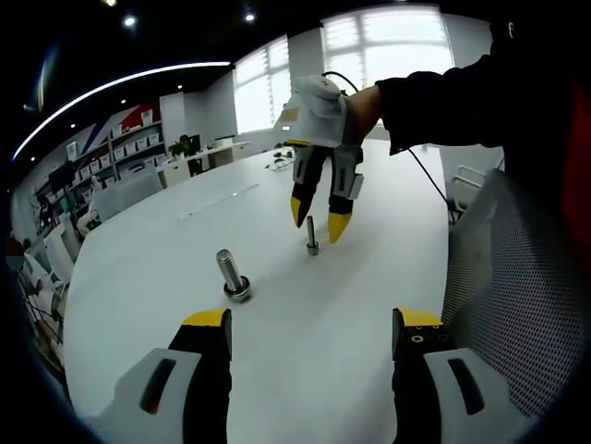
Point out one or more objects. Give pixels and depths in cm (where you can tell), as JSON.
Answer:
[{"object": "small upright bolt", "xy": [312, 240], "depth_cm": 29.4}, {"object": "mesh chair", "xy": [517, 296]}, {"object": "large bolt", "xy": [232, 274], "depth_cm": 20.8}]

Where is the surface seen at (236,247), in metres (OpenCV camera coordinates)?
(-0.125, 0.037, 0.330)

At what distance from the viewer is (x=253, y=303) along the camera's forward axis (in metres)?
0.221

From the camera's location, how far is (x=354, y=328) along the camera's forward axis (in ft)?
0.597

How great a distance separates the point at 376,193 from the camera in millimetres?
497

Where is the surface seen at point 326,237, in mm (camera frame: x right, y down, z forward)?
(33, 18, 338)

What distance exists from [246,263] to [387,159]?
88.6cm

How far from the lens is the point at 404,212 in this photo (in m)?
0.394

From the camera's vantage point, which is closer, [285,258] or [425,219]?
[285,258]

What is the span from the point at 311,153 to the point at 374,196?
0.942ft

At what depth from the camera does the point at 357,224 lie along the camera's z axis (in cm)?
36.6

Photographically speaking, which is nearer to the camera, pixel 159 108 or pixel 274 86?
pixel 274 86

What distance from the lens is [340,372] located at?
141mm

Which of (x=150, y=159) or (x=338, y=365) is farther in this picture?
(x=150, y=159)

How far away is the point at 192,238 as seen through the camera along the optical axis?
0.371m

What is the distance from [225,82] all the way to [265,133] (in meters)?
2.121

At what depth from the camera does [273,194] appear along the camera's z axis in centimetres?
55.0

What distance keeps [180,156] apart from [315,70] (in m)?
2.538
